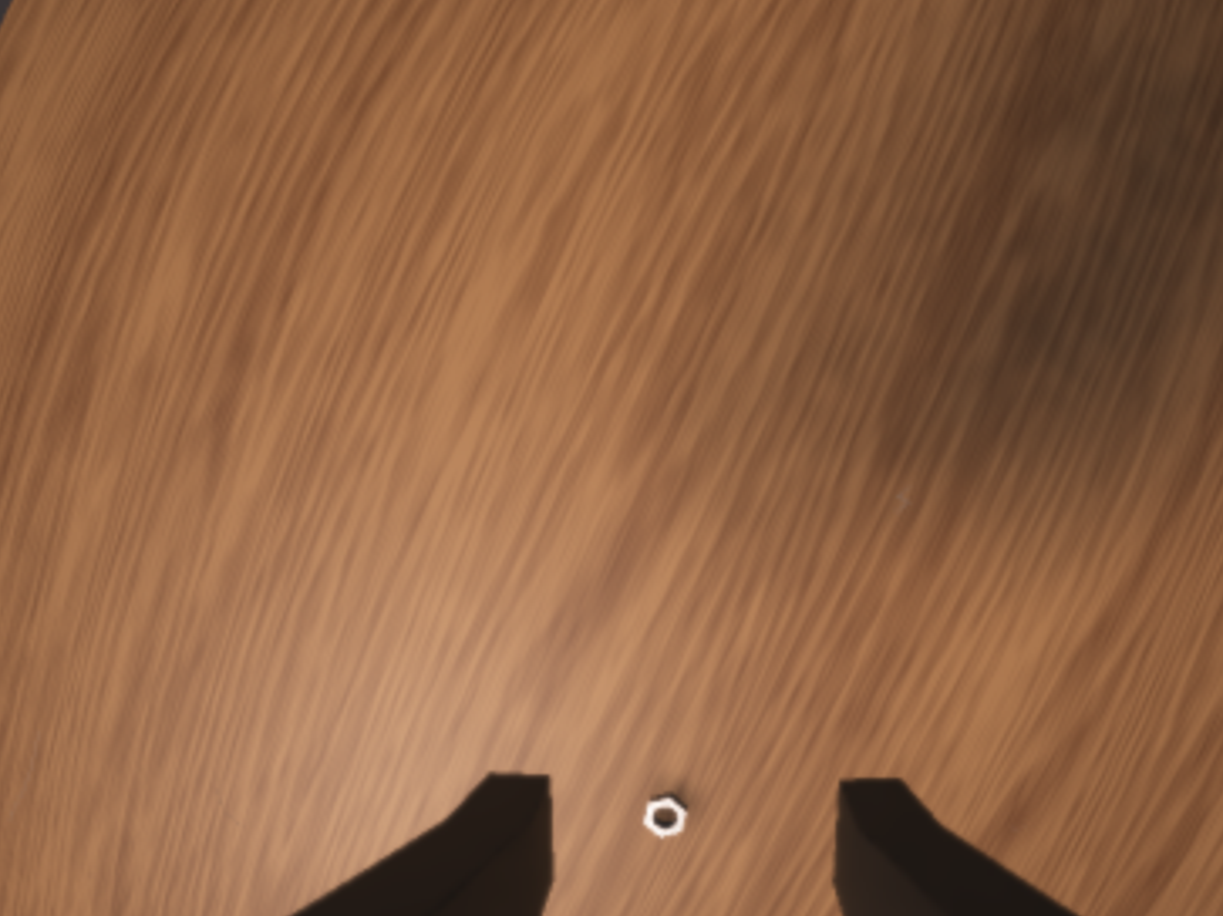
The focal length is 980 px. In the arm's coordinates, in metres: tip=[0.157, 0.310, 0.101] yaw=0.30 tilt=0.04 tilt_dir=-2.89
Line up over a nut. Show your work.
Nut: pixel (665, 826)
Spot straight below the gripper: (712, 670)
Error right in the picture ≈ -0.012 m
Error up in the picture ≈ -0.042 m
Picture right, in the arm's axes = (cos(yaw), sin(yaw)) = (cos(0.30), sin(0.30)) = (0.955, 0.296)
Picture up, in the arm's axes = (-sin(yaw), cos(yaw)) = (-0.296, 0.955)
Move = error right × picture right + error up × picture up = -0.012 × (0.955, 0.296) + (-0.042) × (-0.296, 0.955) = (0.001, -0.044) m
Target = tip + move = (0.157, 0.310) + (0.001, -0.044) = (0.158, 0.266) m
Distance to move = √(0.001² + (-0.044)²) = 0.044 m
Lined up before moving (within 0.02 m)? 0.044 ≥ 0.02, so no
